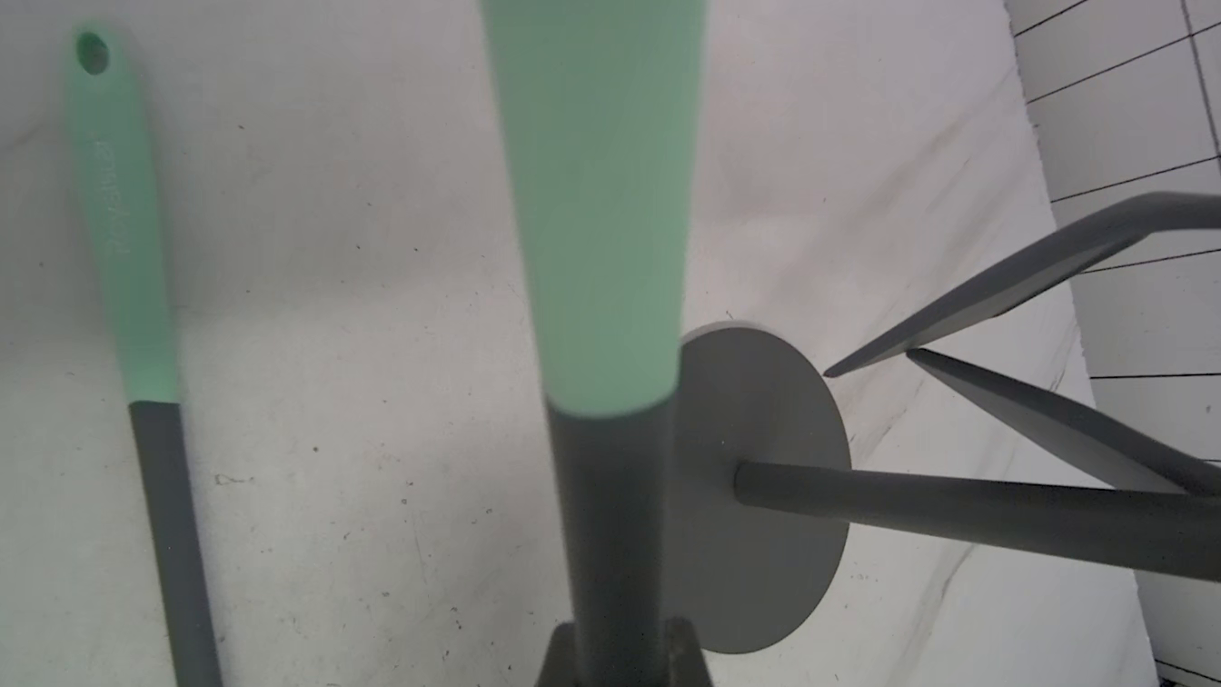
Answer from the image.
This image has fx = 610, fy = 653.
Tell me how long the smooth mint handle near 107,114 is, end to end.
4.4 inches
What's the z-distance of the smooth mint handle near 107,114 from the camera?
7.4 inches
